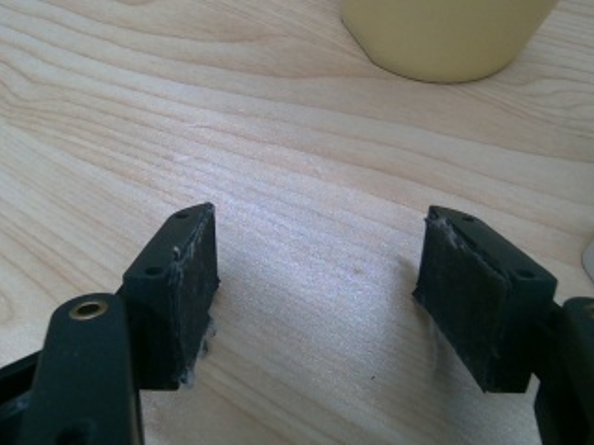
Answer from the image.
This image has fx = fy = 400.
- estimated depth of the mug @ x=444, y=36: 12.8 centimetres
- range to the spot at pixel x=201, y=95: 14.1 centimetres
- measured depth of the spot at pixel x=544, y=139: 13.5 centimetres
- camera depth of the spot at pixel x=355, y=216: 11.9 centimetres
